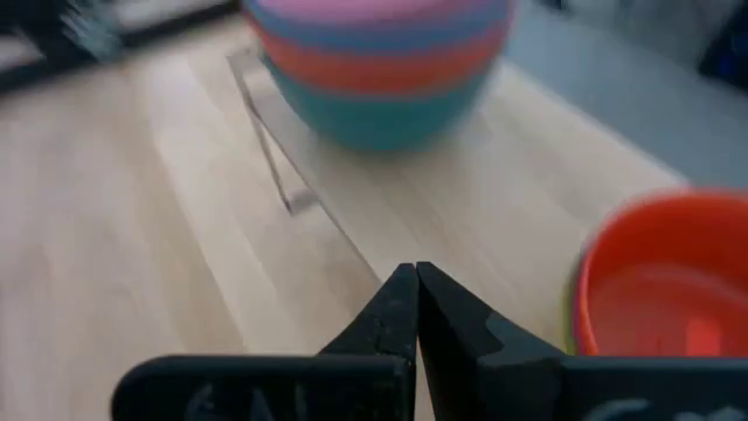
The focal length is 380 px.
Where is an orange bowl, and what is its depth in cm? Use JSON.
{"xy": [435, 69], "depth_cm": 17.7}
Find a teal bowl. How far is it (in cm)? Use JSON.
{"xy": [369, 122], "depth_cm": 20.7}
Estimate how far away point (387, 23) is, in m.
0.15
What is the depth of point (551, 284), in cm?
19.2
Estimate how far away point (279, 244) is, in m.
0.38
